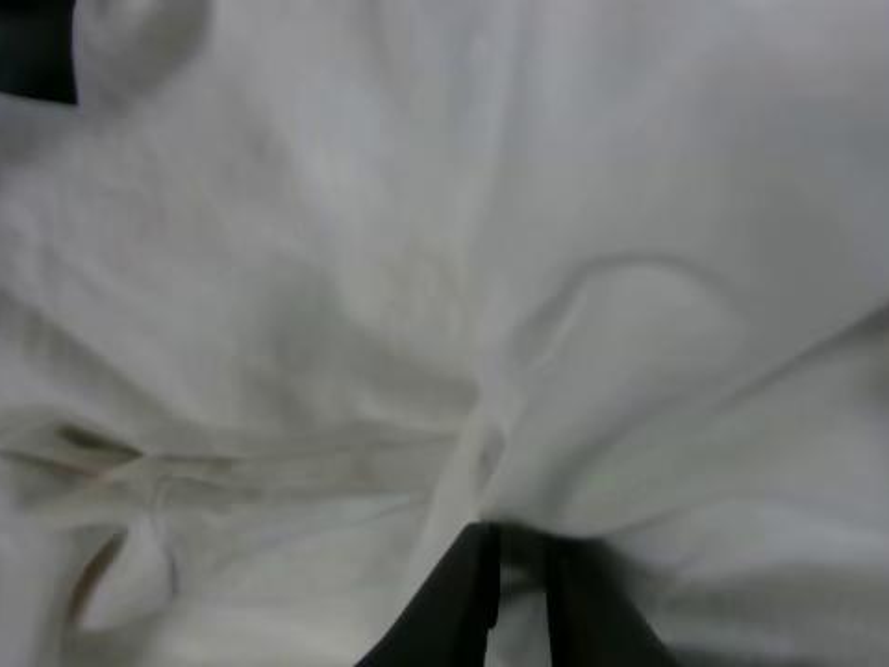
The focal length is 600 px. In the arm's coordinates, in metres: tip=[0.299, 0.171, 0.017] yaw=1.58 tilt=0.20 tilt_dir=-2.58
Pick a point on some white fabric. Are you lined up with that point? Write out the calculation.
White fabric: pixel (639, 317)
Spot straight below the gripper: (525, 526)
Offset right in the image: about 0.017 m
Offset up in the image: about 0.036 m
Image right, in the arm's axes = (cos(yaw), sin(yaw)) = (cos(1.58), sin(1.58)) = (-0.009, 1.000)
Image up, in the arm's axes = (-sin(yaw), cos(yaw)) = (-1.000, -0.009)
Move = offset right * image right + offset up * image up = 0.017 * (-0.009, 1.000) + 0.036 * (-1.000, -0.009) = (-0.036, 0.017) m
Goal = tip + move = (0.299, 0.171) + (-0.036, 0.017) = (0.263, 0.188) m
Length of the move = sqrt((-0.036)^2 + 0.017^2) = 0.040 m
Lined up (within 0.02 m)? 0.040 >= 0.02, so no
